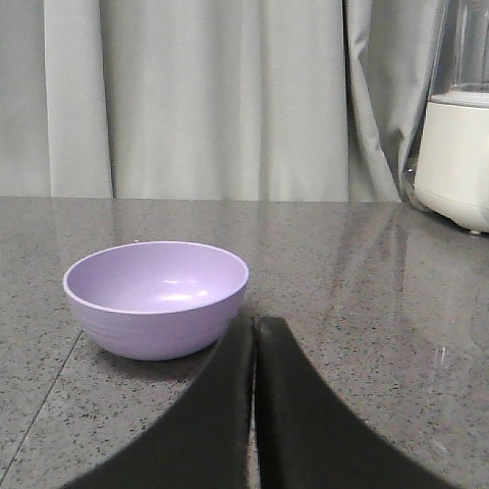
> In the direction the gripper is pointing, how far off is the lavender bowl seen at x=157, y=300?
27.7 centimetres
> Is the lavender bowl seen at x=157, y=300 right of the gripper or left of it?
Left
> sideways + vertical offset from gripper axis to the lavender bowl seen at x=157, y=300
Left by 8.2 centimetres; down by 13.9 centimetres
